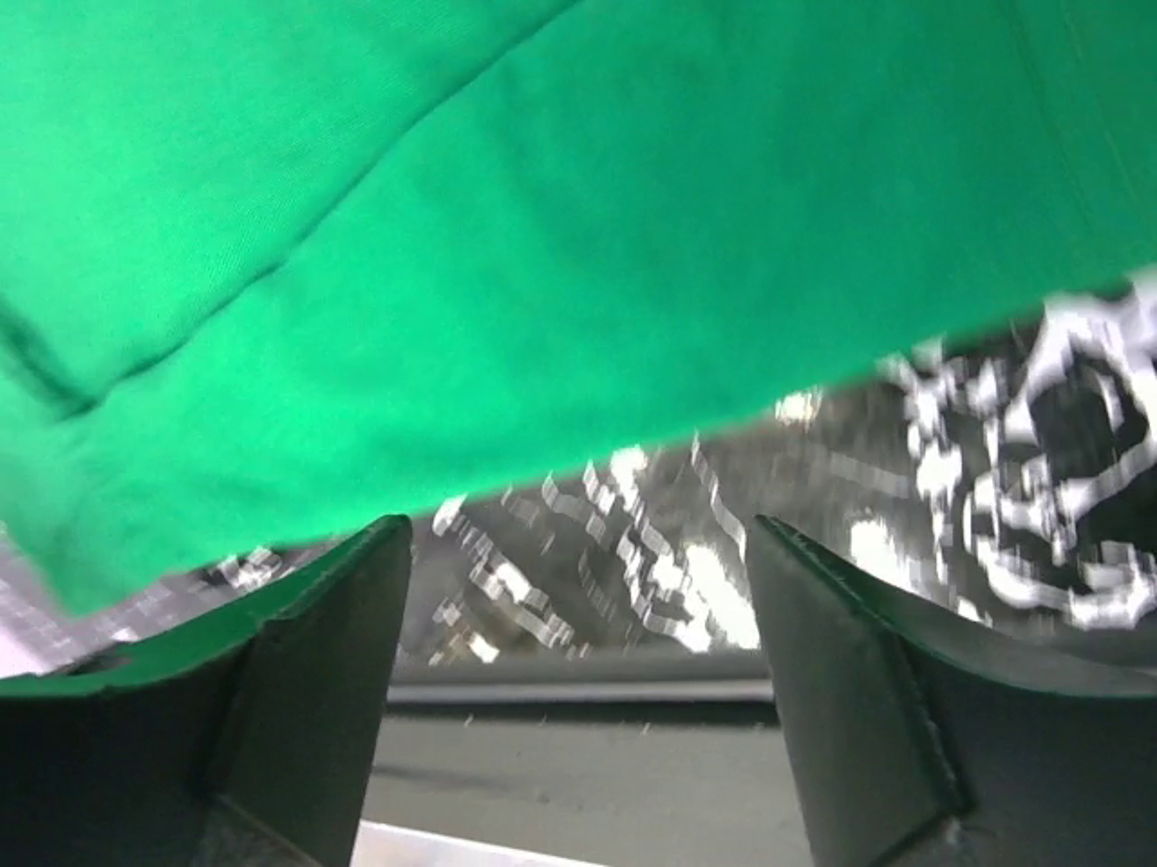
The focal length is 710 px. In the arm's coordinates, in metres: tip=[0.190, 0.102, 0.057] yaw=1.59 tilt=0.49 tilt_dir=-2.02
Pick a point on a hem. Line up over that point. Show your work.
Hem: pixel (624, 427)
Going straight down, the gripper lands at: (656, 416)
Gap right in the picture ≈ -0.009 m
Gap up in the picture ≈ -0.006 m
Picture right, in the arm's axes = (cos(yaw), sin(yaw)) = (cos(1.59), sin(1.59)) = (-0.019, 1.000)
Picture up, in the arm's axes = (-sin(yaw), cos(yaw)) = (-1.000, -0.019)
Move = gap right × picture right + gap up × picture up = -0.009 × (-0.019, 1.000) + (-0.006) × (-1.000, -0.019) = (0.006, -0.009) m
New position = tip + move = (0.190, 0.102) + (0.006, -0.009) = (0.196, 0.093) m
Distance to move = √(0.006² + (-0.009)²) = 0.011 m
Lined up before moving (within 0.02 m)? 0.011 < 0.02, so yes
